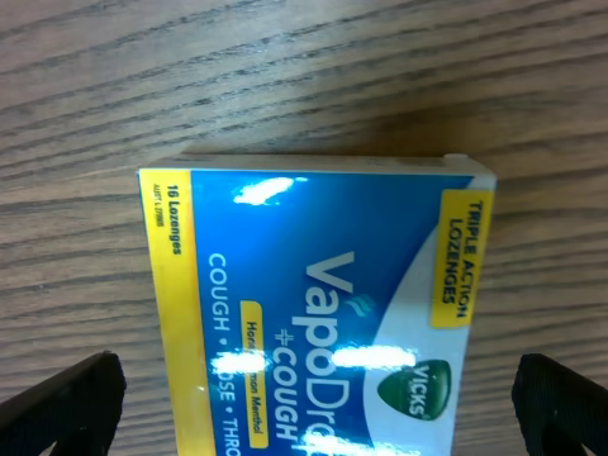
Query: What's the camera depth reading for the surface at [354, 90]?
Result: About 0.110 meters.
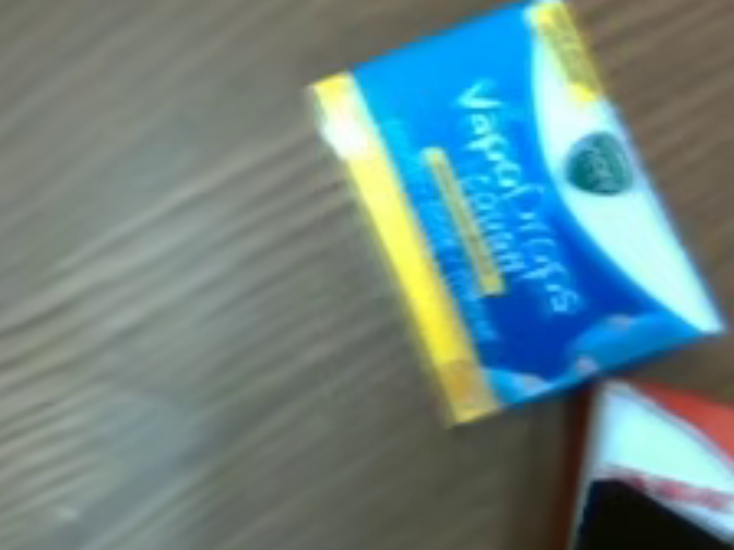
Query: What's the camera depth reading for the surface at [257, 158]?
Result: About 0.361 meters.
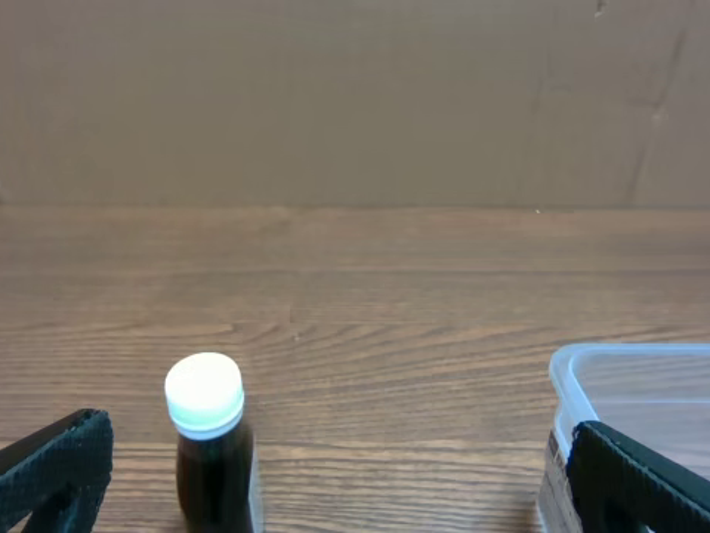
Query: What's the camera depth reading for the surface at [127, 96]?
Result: About 0.533 meters.
